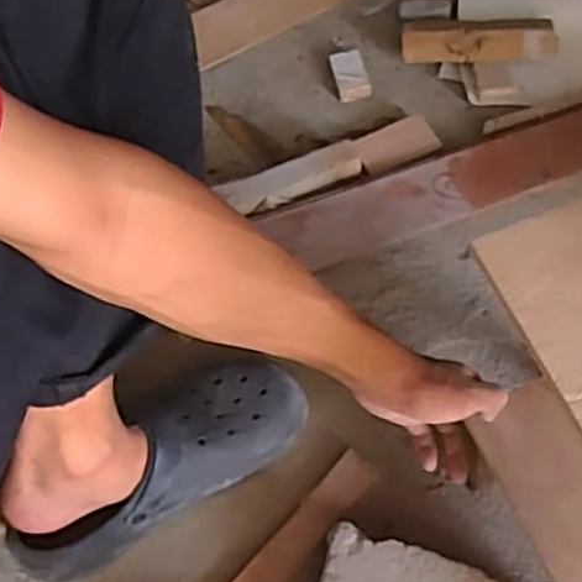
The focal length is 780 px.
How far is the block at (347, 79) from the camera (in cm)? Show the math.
Opposite edges: (343, 50), (357, 100)
True size ≈ 6.7 cm
Size in pixels = sqrt((357 - 343)^2 + (100 - 50)^2) = 52 px
Depth = focal length * true size / size in pixels = 780 * 6.7 / 52 = 100.5 cm
